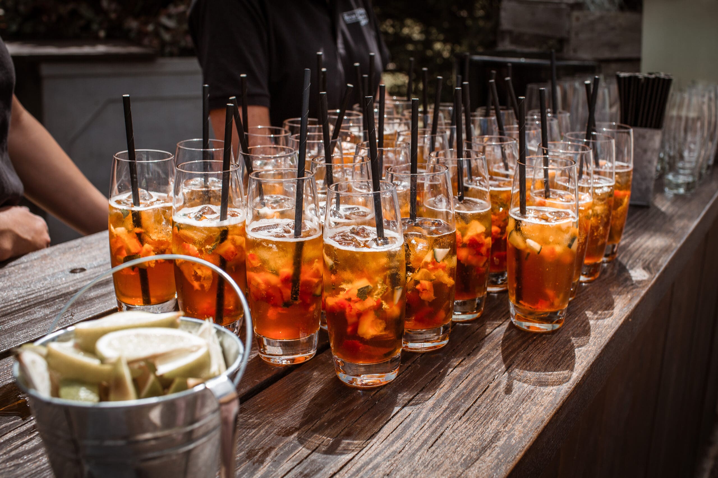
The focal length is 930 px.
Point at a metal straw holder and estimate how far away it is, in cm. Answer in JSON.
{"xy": [644, 164], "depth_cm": 126.8}
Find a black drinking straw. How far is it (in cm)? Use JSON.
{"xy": [300, 185], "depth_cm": 72.8}
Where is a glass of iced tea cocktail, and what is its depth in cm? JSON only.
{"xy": [364, 283], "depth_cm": 70.7}
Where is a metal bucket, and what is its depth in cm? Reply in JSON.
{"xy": [146, 420], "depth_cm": 52.8}
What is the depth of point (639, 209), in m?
1.284
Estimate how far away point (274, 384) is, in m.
0.739
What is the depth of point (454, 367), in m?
0.768
